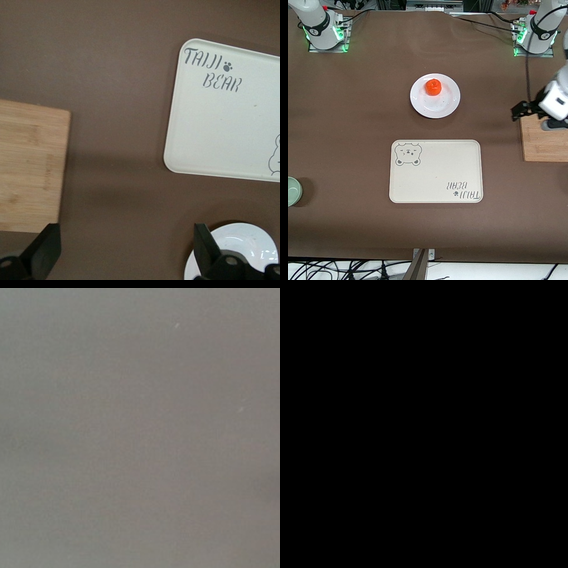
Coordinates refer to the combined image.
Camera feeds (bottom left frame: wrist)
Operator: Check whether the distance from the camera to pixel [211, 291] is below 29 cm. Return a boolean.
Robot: False
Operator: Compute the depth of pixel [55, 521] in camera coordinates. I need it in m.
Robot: About 0.579 m
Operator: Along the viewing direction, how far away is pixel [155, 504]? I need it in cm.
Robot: About 54.8 cm
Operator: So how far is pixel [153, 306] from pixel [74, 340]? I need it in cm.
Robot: About 8.8 cm
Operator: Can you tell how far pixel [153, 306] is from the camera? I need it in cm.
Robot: About 48.3 cm
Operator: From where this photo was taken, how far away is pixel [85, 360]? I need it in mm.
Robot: About 513 mm
